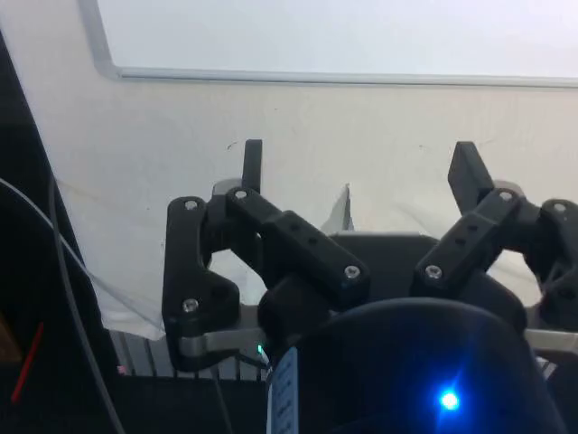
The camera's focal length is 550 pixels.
For the point at (376,171) versus the point at (20,284), the deeper object is the point at (20,284).
Measured in 3D, the distance from the point at (20,284) to the point at (306,152) is 53.8 cm.
The camera's distance to the white cloth @ (163,154) comes out to 66.0 cm.
The distance between the lens and the point at (159,85) is 59.1 cm.
